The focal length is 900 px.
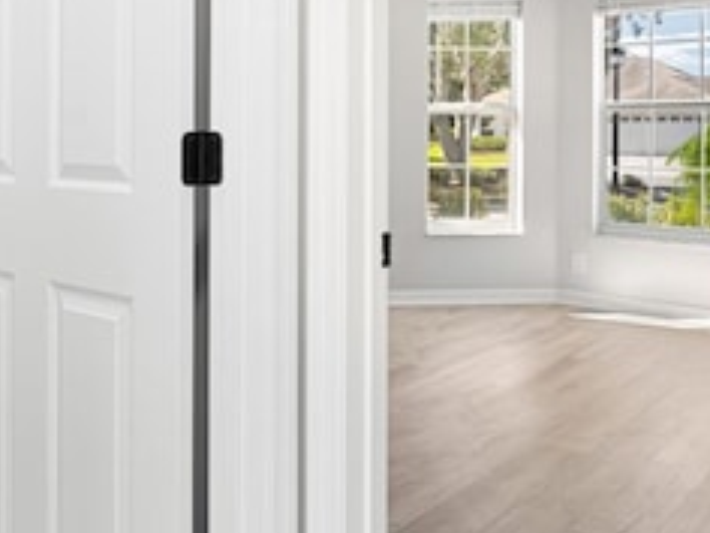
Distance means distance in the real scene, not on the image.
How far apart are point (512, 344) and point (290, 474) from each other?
3.80 metres

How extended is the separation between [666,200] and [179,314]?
16.9ft

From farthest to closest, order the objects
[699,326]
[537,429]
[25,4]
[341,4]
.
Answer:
[699,326] → [537,429] → [25,4] → [341,4]

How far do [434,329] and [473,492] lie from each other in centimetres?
247

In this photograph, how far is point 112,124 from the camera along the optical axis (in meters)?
1.54

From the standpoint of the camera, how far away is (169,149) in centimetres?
146

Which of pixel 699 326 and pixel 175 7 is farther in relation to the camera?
pixel 699 326

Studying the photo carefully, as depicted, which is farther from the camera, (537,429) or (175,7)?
(537,429)

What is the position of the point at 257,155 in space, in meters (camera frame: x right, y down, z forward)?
(-0.16, -0.18, 1.41)

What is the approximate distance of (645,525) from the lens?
9.51 feet

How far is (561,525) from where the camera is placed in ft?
9.41

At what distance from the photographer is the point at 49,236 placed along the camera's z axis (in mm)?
1664

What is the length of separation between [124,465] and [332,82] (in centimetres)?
78

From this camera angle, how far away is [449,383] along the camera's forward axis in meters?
4.38

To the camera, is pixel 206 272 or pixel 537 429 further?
pixel 537 429

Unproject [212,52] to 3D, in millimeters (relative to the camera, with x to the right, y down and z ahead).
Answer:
(-237, -352, 1425)

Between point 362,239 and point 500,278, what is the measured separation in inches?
195

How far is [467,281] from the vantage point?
6281 mm

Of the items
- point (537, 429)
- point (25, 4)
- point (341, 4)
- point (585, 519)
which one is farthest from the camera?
point (537, 429)

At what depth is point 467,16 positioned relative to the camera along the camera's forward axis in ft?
20.0

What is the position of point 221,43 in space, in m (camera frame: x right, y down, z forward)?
(-0.22, -0.36, 1.41)

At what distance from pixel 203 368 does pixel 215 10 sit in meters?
0.61

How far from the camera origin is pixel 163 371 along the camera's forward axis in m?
1.53
